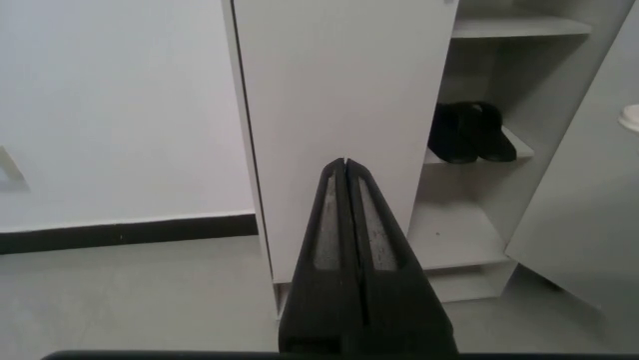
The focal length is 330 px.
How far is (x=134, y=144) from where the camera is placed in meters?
0.624

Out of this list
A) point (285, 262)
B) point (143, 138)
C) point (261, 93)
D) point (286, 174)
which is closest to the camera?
point (261, 93)

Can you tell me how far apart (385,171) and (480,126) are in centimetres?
23.6

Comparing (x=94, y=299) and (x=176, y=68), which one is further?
(x=94, y=299)

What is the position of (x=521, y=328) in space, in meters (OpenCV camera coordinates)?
(0.391, 0.280, 0.625)

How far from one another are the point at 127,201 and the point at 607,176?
829mm

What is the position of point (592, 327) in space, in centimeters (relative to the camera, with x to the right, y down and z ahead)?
(52.7, 27.8, 62.5)

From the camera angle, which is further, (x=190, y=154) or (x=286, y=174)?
(x=190, y=154)

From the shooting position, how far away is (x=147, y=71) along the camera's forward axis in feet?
1.806

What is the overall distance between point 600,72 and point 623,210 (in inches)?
7.20

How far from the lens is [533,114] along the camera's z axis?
1.688 feet

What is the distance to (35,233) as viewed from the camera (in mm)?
710

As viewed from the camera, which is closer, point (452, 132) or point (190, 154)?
point (452, 132)

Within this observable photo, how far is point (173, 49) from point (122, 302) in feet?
1.641

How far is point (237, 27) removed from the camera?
29.7 centimetres

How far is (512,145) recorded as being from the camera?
1.686 ft

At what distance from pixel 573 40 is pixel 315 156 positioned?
0.380 meters

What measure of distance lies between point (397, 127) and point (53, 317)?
2.428 ft

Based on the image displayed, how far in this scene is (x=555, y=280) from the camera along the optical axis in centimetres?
53.5

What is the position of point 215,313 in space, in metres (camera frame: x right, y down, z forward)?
(-0.200, 0.255, 0.640)

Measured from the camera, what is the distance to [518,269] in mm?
727

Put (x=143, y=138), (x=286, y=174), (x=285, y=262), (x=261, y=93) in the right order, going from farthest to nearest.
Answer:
1. (x=143, y=138)
2. (x=285, y=262)
3. (x=286, y=174)
4. (x=261, y=93)

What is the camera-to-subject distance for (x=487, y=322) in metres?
0.634
